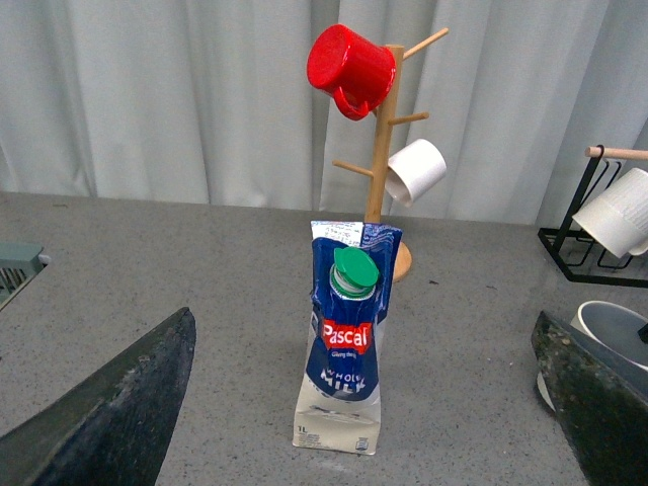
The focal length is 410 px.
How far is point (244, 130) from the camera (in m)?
0.650
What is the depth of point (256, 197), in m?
0.715
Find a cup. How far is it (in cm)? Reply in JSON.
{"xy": [354, 70], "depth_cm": 40.3}
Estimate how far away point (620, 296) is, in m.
0.570
